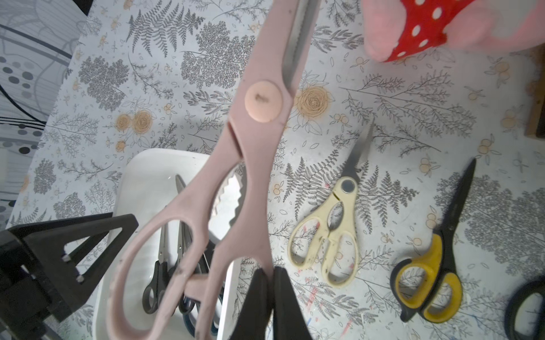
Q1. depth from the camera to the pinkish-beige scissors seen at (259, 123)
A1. 81 millimeters

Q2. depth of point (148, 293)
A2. 280 millimeters

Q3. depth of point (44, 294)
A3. 146 millimeters

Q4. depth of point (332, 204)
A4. 234 millimeters

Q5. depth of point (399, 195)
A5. 228 millimeters

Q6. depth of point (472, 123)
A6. 219 millimeters

